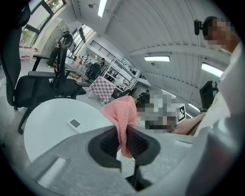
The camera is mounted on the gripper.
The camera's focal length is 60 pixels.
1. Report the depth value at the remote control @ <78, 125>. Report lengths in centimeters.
About 24.2 cm.
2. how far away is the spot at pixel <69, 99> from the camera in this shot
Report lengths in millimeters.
Looks like 332 mm.
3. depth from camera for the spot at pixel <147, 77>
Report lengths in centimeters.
Roughly 431.5 cm from the viewpoint.
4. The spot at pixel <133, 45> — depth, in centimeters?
Roughly 239.9 cm.
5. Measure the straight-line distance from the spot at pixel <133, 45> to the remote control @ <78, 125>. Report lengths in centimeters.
About 362.0 cm apart.
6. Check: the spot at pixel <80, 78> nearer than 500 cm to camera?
yes
